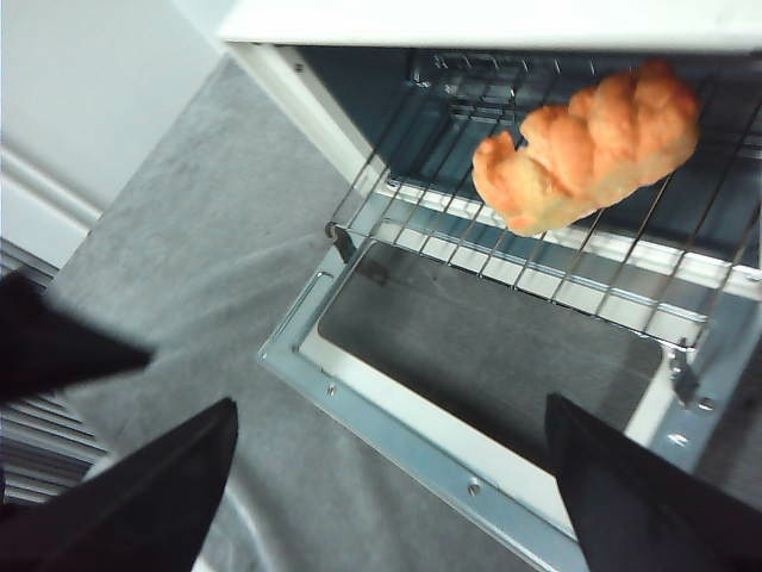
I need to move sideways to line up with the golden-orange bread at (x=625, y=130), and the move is 10.5 cm to the right.
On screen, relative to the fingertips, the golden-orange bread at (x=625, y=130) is higher.
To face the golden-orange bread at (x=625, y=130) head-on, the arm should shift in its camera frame up.
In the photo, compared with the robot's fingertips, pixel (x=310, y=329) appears higher.
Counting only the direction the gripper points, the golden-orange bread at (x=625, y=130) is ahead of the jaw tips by 14.6 cm.
